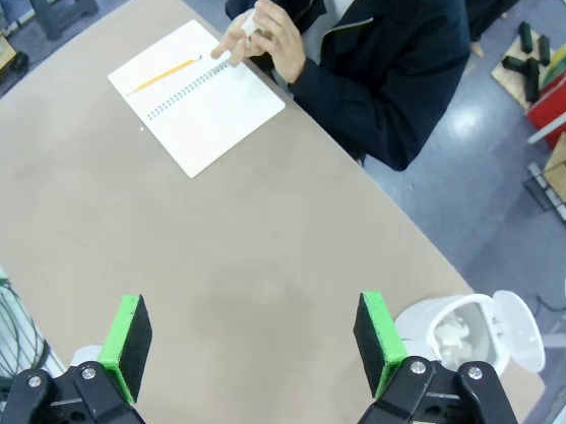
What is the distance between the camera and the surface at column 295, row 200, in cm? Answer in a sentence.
The distance from the camera to the surface at column 295, row 200 is 59.3 cm.
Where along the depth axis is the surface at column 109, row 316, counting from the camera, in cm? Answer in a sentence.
The surface at column 109, row 316 appears at a camera distance of 52.3 cm.
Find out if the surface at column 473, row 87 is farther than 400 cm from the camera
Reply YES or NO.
NO
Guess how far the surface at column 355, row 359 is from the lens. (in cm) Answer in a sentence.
The surface at column 355, row 359 appears at a camera distance of 53.8 cm.
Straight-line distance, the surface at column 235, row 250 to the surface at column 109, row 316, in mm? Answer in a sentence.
The distance from the surface at column 235, row 250 to the surface at column 109, row 316 is 230 mm.
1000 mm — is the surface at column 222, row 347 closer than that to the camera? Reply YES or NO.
YES
